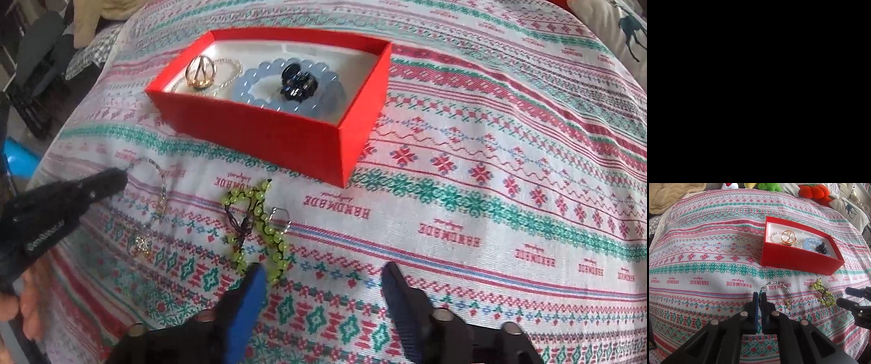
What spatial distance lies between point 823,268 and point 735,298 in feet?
0.578

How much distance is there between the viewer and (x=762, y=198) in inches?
12.07

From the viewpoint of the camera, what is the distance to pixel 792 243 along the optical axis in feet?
0.518

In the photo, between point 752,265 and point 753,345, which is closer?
point 753,345

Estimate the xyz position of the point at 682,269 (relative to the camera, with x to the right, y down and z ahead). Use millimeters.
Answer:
(-138, -6, 127)

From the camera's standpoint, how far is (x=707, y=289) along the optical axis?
129mm

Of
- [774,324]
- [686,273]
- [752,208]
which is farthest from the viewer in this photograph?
[752,208]

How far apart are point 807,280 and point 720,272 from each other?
158 millimetres

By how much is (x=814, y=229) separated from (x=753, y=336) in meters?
0.246

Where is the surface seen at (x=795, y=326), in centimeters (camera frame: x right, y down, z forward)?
(2.9, 4.4, 6.6)

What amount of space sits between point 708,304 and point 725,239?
0.429 ft

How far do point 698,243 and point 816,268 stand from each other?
0.805 feet

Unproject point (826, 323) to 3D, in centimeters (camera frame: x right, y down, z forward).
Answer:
(12.3, 9.2, 12.3)

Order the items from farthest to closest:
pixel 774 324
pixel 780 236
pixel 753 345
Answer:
pixel 780 236 → pixel 753 345 → pixel 774 324

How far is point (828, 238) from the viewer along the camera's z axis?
0.187 m

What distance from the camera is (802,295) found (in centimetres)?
15.1

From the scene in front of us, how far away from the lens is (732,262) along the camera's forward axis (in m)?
0.149

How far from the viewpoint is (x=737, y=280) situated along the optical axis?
14.1cm

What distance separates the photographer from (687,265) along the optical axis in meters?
0.129

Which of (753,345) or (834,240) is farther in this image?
(834,240)

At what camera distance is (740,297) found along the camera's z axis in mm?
132

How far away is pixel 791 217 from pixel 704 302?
0.316 m

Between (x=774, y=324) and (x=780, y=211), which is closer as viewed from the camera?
(x=774, y=324)
